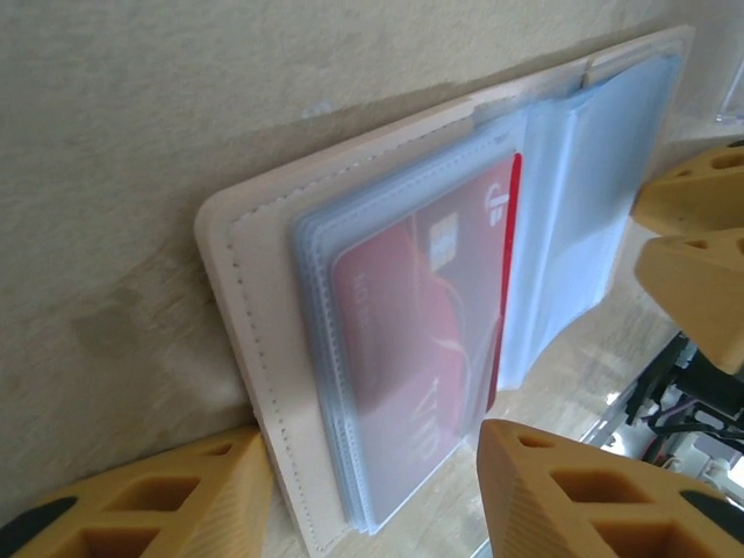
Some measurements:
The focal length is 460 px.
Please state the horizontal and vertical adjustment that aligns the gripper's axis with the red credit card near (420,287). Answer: 0.4 in right and 1.2 in up.
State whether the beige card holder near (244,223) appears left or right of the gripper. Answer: Left.
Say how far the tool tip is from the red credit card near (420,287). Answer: Roughly 1.3 in.
